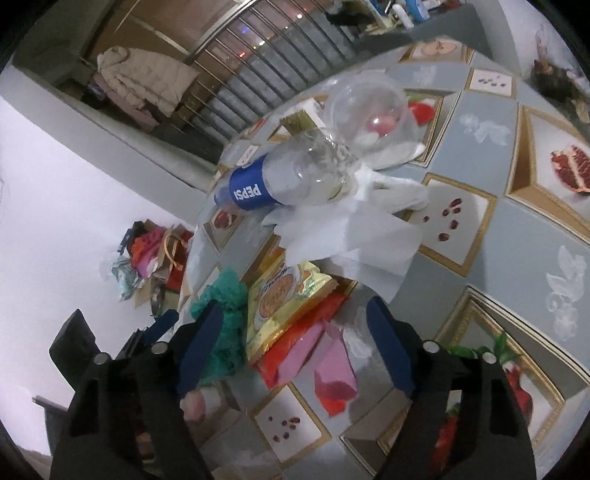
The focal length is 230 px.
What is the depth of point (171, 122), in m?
1.792
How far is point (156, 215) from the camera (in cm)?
119.6
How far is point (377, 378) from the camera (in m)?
0.126
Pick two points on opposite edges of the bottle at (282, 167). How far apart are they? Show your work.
Physical span: about 5.9 cm
Edge pixels: (277, 145), (292, 205)
Apparent span = sqrt((292 - 277)^2 + (205 - 145)^2) = 62 px
